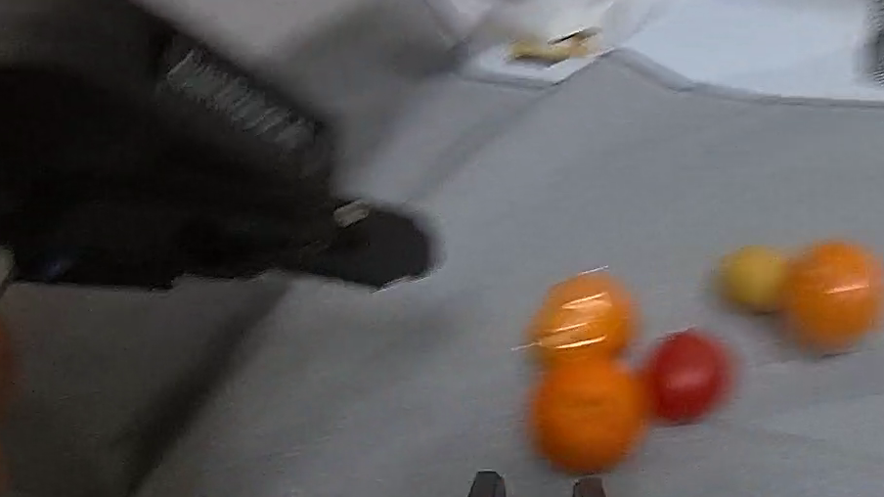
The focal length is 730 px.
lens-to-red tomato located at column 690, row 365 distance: 239 mm
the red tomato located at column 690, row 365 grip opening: 29 mm
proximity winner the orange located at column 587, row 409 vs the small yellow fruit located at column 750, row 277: the orange
